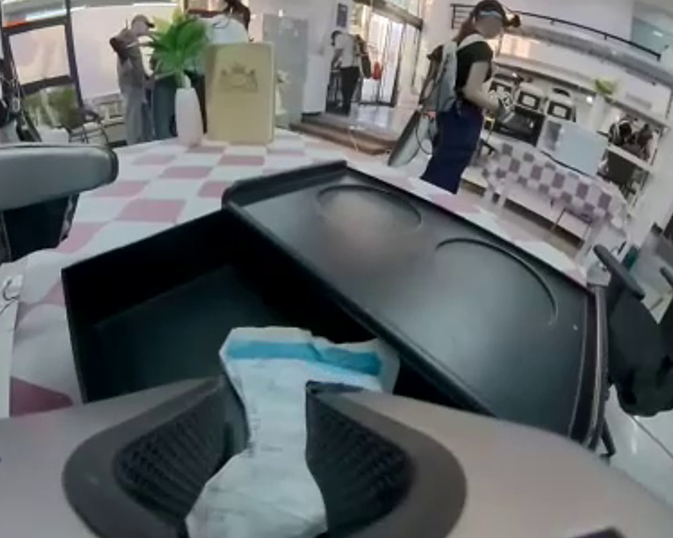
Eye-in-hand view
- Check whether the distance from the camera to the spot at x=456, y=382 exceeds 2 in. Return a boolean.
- True
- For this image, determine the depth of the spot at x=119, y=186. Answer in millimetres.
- Approximately 318 mm.
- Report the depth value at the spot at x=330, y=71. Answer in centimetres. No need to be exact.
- Approximately 429 cm.
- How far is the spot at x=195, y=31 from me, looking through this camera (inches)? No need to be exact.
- Approximately 15 in.
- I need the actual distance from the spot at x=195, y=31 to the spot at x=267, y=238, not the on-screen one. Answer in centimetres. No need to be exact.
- Approximately 56 cm.
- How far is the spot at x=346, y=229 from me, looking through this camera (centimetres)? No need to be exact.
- Approximately 18 cm.
